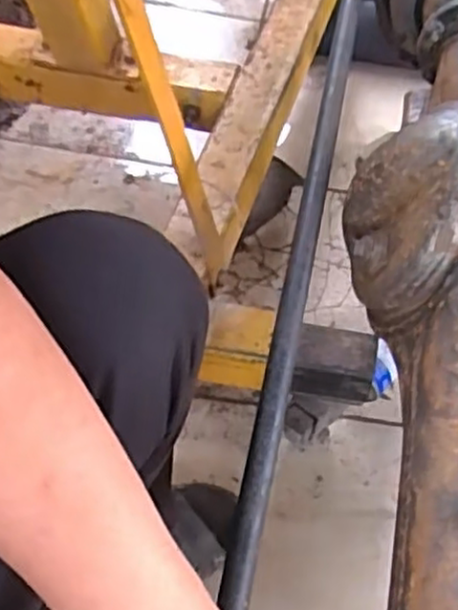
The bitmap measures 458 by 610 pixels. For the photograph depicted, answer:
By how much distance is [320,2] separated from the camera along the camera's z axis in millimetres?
1096

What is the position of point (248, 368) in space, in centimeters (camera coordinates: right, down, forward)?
(2.4, 7.4, 79.4)

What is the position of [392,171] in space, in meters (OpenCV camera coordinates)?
(0.149, -0.117, 0.642)

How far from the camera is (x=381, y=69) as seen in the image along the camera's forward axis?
1.254 metres

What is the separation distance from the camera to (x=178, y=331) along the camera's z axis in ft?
1.455

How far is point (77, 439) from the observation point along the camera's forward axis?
34.7cm

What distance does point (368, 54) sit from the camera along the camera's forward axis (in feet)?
4.131

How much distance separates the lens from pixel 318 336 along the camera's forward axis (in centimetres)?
80.5

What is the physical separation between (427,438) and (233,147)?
537 millimetres

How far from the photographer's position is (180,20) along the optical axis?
1.370 meters

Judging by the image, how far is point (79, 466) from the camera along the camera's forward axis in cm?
33.9

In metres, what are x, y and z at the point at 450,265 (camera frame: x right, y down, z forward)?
(0.190, -0.032, 0.591)

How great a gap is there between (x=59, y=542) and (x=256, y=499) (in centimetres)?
19.2

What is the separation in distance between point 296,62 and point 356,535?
0.675 m

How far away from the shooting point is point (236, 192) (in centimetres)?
91.8

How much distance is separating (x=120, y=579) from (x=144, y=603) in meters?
0.016

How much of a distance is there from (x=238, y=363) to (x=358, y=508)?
0.244 metres
